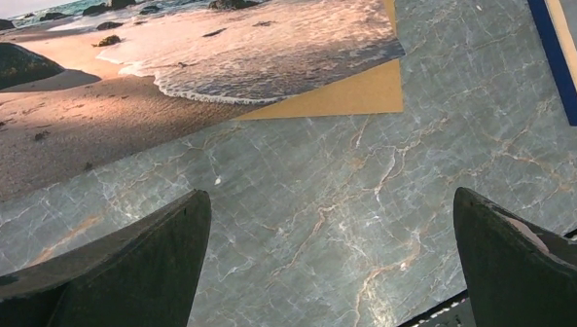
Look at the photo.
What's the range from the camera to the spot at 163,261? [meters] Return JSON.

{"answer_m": 0.113}

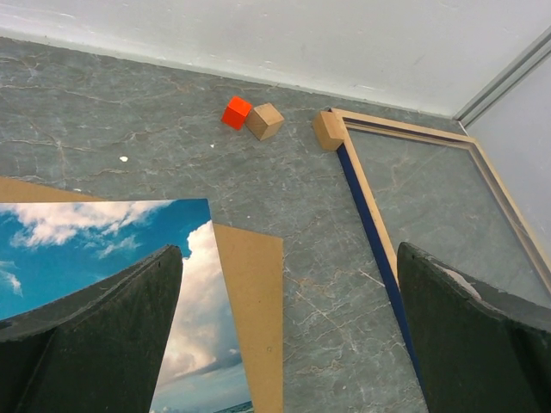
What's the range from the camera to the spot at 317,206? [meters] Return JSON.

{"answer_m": 0.446}

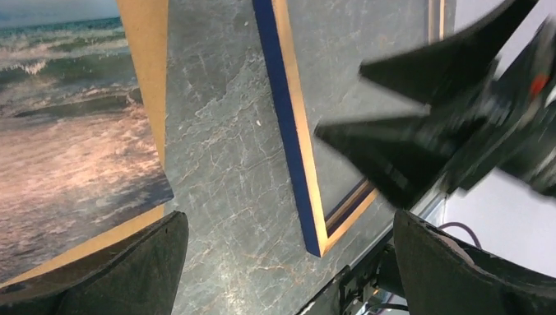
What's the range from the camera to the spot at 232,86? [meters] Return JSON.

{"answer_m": 0.263}

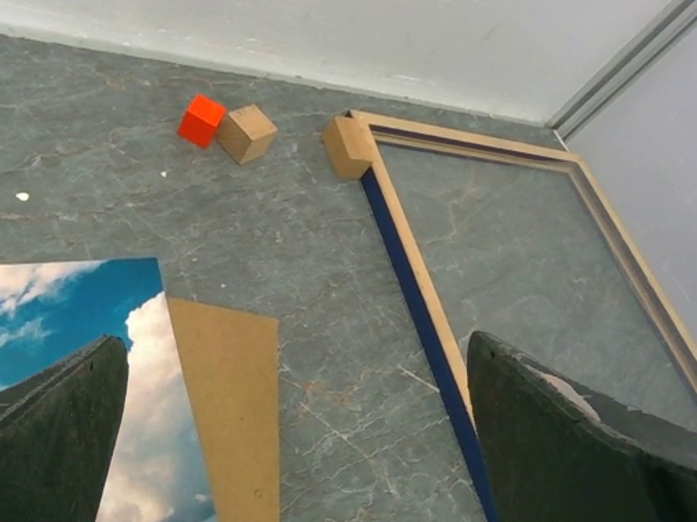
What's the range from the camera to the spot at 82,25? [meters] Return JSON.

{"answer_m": 0.466}

